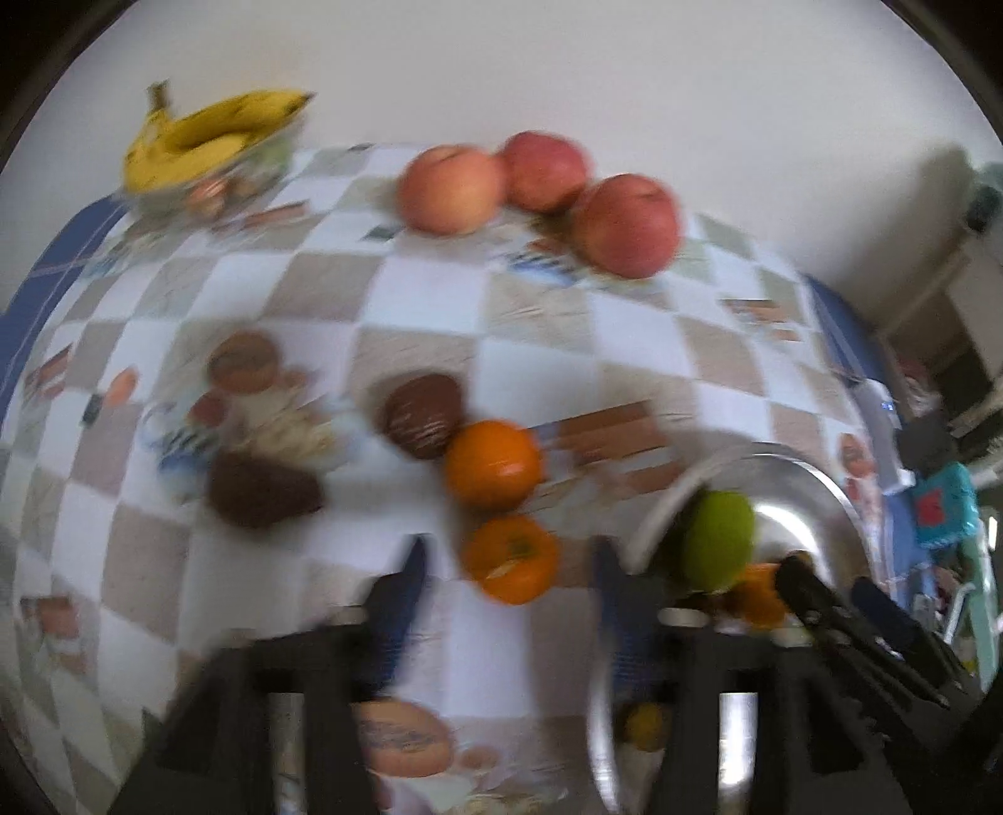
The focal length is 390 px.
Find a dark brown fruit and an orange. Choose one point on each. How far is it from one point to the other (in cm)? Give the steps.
Dark brown fruit: at (423, 414), depth ≈ 15.6 cm
Orange: at (493, 459), depth ≈ 14.7 cm
Gap in the image plane ≈ 3.4 cm
Depth gap = 15.6 − 14.7 = 0.9 cm
Total distance = √(gap in the image plane² + depth gap²) = √(3.4² + 0.9²) = 3.5 cm
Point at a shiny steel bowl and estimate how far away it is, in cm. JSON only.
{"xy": [802, 510], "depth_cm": 19.4}
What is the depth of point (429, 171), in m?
0.197
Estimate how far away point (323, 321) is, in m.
0.193
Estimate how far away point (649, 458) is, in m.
0.196
